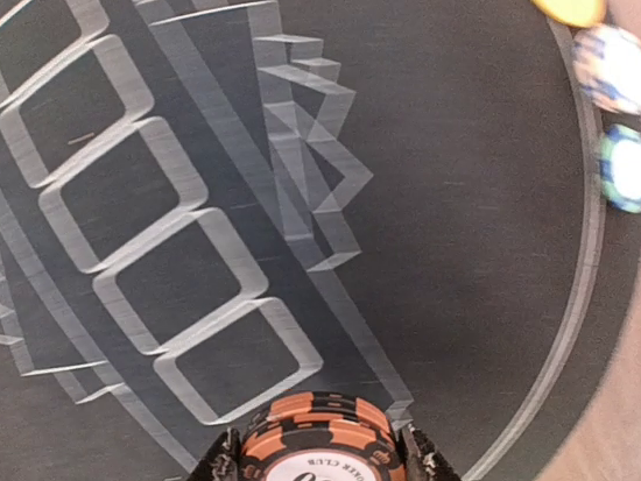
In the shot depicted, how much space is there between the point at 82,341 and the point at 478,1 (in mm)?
201

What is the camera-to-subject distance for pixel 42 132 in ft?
0.36

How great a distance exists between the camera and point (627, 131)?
0.14m

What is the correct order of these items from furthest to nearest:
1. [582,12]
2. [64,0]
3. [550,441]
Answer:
[550,441] > [582,12] > [64,0]

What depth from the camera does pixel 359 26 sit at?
0.409ft

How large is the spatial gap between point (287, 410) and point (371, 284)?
0.216 feet

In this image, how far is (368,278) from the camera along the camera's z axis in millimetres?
137

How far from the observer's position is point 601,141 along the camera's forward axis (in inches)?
5.84

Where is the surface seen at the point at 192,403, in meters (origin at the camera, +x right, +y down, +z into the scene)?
(-0.047, 0.060, 0.132)

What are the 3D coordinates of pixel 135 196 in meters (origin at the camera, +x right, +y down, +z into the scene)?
(-0.061, -0.014, 0.120)

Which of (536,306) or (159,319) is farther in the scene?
(536,306)

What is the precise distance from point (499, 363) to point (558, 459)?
0.323 ft

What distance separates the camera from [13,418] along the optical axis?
120mm

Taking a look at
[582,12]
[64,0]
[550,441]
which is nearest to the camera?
[64,0]

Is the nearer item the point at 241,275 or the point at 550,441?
the point at 241,275

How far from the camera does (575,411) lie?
0.17 meters

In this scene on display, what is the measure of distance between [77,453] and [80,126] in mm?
130

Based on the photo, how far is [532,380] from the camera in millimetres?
159

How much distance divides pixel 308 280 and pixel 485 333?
7.7 centimetres

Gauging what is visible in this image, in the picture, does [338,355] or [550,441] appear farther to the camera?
[550,441]

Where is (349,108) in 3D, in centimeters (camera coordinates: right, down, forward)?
(1.0, -4.4, 12.8)

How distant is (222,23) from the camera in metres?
0.12

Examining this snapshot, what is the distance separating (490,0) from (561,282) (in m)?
0.12
